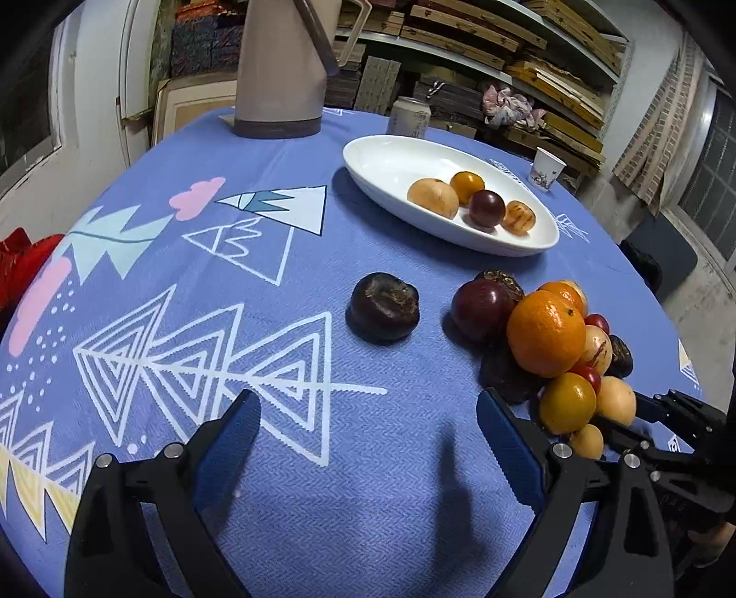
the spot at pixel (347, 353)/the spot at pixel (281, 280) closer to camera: the spot at pixel (347, 353)
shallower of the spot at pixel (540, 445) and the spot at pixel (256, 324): the spot at pixel (540, 445)
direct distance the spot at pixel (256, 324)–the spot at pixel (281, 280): 3.7 centimeters
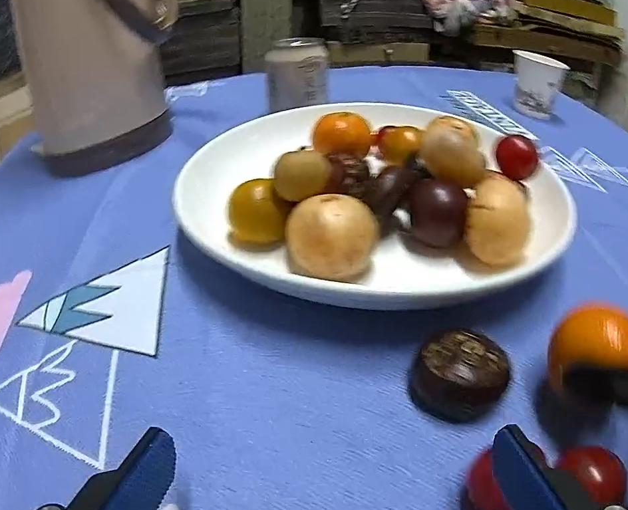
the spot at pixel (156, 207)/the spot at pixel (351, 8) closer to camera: the spot at pixel (156, 207)
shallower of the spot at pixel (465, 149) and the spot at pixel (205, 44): the spot at pixel (465, 149)
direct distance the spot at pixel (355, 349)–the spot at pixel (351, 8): 133.9 centimeters
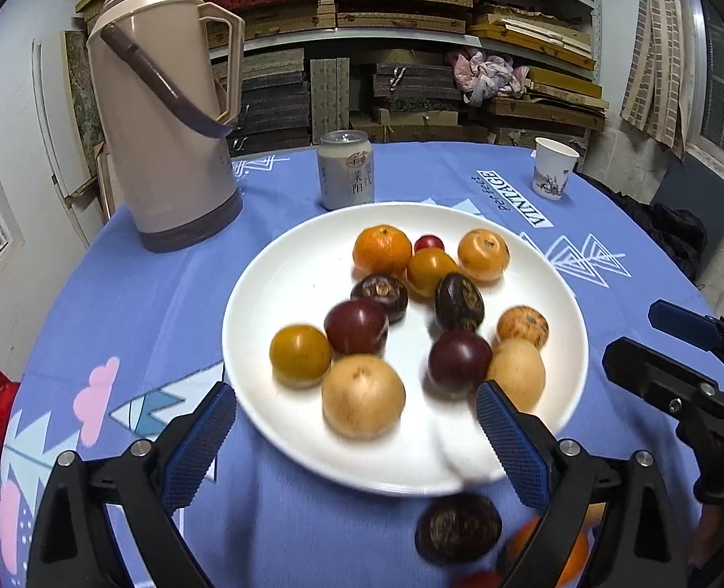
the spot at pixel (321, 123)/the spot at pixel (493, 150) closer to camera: the spot at pixel (493, 150)
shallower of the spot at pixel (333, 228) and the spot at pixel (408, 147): the spot at pixel (333, 228)
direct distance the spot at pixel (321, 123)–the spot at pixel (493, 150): 87.4 centimeters
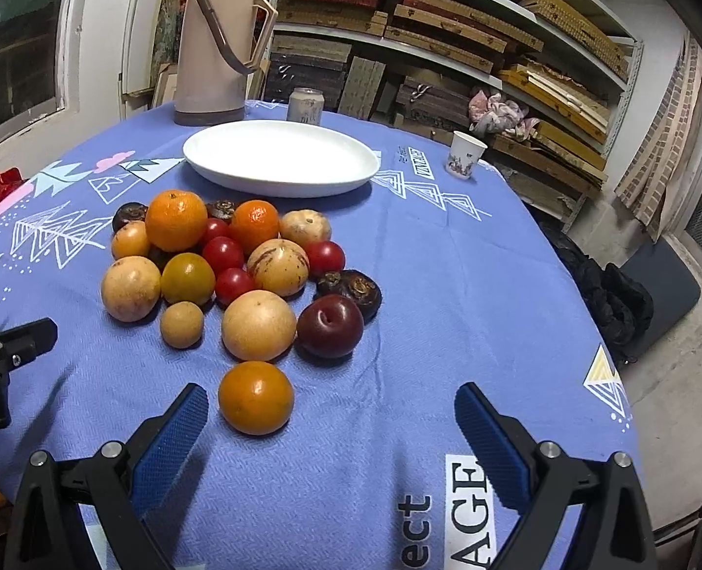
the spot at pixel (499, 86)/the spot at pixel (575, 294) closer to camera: the spot at pixel (575, 294)
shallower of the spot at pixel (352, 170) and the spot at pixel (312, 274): the spot at pixel (312, 274)
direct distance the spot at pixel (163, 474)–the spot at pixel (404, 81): 157.8 centimeters
